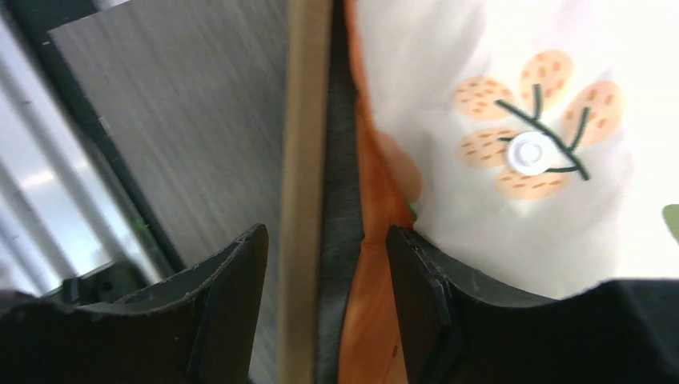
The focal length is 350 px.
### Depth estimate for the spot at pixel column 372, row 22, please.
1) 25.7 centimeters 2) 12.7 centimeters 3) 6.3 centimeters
2) 12.7 centimeters

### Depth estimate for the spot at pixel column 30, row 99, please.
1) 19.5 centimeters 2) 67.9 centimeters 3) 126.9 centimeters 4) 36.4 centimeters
1) 19.5 centimeters

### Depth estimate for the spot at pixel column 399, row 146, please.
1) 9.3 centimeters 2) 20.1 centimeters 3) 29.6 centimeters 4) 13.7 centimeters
4) 13.7 centimeters

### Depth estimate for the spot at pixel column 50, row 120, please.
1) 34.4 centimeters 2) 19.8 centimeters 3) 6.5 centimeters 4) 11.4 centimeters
2) 19.8 centimeters

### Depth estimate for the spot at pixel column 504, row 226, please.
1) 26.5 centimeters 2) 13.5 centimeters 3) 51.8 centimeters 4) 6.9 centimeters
2) 13.5 centimeters

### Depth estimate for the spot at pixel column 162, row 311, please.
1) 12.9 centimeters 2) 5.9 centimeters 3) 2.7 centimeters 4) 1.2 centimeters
2) 5.9 centimeters

